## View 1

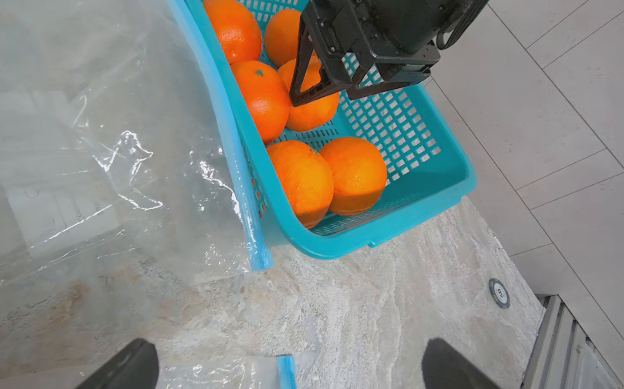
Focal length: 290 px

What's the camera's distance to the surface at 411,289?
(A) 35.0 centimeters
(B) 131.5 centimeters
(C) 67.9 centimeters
(A) 35.0 centimeters
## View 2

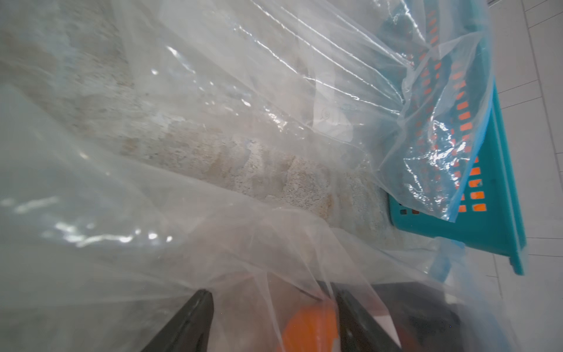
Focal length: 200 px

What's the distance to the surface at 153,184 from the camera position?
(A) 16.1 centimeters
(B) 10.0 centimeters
(B) 10.0 centimeters
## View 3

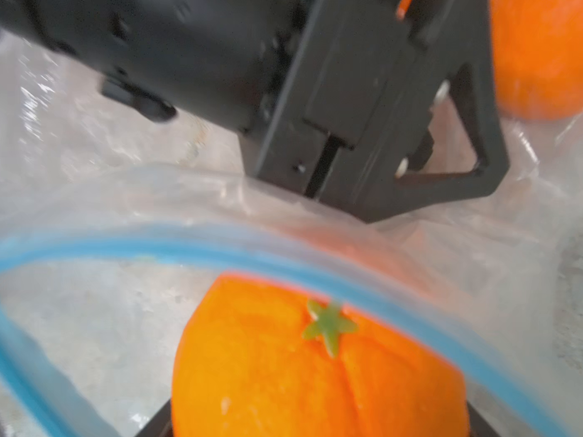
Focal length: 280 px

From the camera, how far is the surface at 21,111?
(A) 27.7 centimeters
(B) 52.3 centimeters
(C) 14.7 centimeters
(A) 27.7 centimeters
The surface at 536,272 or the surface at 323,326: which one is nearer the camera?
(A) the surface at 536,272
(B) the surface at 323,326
(B) the surface at 323,326
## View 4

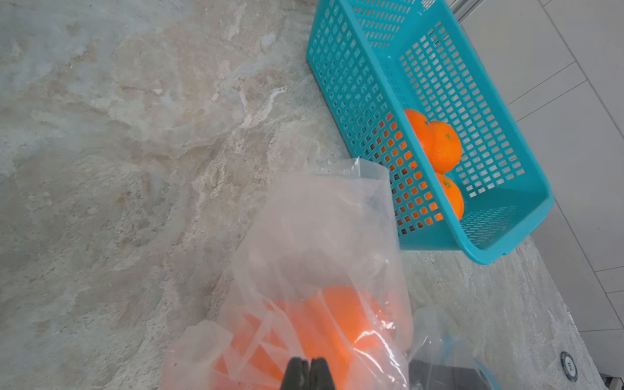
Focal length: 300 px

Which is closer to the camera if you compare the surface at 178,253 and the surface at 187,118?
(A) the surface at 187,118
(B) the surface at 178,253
(B) the surface at 178,253
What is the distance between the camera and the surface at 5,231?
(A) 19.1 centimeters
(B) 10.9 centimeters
(A) 19.1 centimeters
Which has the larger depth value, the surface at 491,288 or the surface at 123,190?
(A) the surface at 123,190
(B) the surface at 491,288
(B) the surface at 491,288
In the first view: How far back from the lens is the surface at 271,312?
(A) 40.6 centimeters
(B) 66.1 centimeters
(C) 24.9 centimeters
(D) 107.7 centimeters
(C) 24.9 centimeters
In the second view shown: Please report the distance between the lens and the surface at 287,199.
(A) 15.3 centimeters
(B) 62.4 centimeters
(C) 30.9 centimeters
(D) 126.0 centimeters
(A) 15.3 centimeters
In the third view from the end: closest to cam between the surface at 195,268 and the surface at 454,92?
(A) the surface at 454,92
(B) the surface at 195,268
(B) the surface at 195,268
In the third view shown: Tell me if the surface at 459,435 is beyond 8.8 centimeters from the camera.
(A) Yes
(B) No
(B) No
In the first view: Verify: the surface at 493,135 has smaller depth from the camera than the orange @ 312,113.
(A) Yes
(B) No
(B) No
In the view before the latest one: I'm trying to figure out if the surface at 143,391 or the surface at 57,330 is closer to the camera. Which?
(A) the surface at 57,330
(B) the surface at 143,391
(B) the surface at 143,391
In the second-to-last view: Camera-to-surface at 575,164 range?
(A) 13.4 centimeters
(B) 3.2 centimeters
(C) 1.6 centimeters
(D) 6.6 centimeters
(A) 13.4 centimeters
